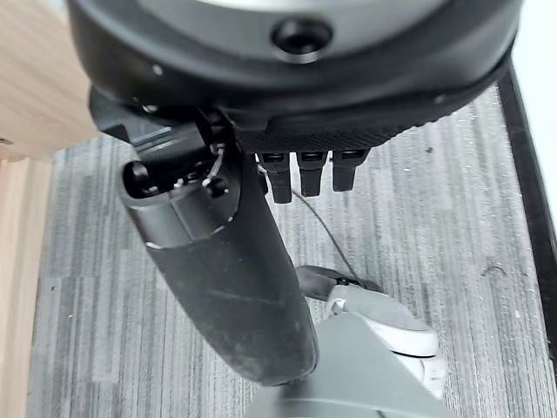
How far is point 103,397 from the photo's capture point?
66.2 cm

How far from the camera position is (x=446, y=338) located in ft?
1.708

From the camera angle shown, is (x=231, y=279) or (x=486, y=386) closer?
(x=231, y=279)

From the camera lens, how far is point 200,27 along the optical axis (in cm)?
4.5

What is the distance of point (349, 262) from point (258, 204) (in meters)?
0.533

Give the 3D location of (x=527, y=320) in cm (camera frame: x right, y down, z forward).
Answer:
(47.4, 19.4, 49.7)

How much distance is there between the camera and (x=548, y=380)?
47.4 centimetres

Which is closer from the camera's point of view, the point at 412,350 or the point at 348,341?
the point at 348,341

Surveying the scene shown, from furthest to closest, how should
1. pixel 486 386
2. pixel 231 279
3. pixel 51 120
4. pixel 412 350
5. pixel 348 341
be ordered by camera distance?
pixel 51 120, pixel 486 386, pixel 412 350, pixel 348 341, pixel 231 279

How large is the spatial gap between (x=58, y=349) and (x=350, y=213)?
0.852 meters

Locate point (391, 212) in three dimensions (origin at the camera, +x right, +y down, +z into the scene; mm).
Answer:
(249, -13, 579)

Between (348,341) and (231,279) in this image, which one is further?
(348,341)

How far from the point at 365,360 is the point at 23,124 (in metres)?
0.856

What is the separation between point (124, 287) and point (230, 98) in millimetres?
784

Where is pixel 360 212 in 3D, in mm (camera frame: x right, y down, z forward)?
(187, -13, 593)

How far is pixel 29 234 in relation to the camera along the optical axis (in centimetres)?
73.7

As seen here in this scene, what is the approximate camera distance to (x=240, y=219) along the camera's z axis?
7.7cm

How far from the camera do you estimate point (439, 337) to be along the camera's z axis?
0.524 m

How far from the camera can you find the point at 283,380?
4.86 inches

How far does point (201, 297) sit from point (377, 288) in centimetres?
54.6

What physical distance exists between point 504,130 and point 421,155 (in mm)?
169

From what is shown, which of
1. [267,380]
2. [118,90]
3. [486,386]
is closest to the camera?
[118,90]

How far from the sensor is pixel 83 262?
2.449 ft
